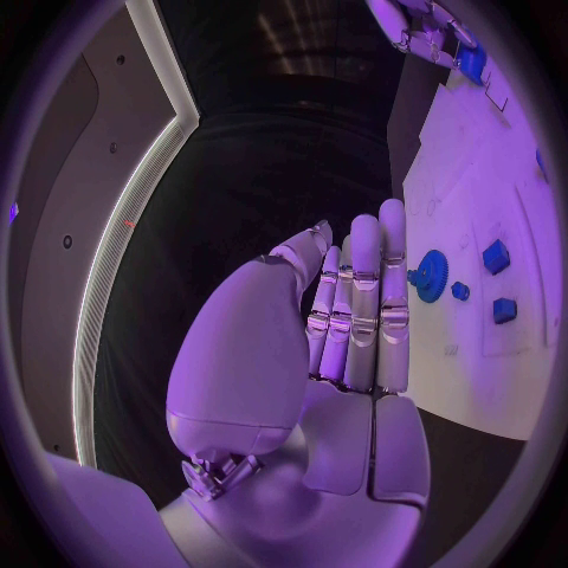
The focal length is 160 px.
Please give distance of the point at column 193, row 226 from the point at column 339, row 128. (Unit: mm) Digits only.
1066

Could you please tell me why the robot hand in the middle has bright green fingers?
They aren't green; they look pale purple-white.

Which lies at the greater depth: the point at column 264, row 110 or the point at column 346, row 201?
point at column 264, row 110

Can you tell if the gear at pixel column 430, row 276 is closer to the camera than the point at column 334, row 160? Return a boolean.
true

The point at column 427, row 324 and the gear at pixel column 430, row 276: distance, in mm? Digits only.
52

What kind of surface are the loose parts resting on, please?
A white tabletop

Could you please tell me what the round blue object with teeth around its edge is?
A gear

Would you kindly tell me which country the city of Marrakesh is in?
Marrakesh is in Morocco.

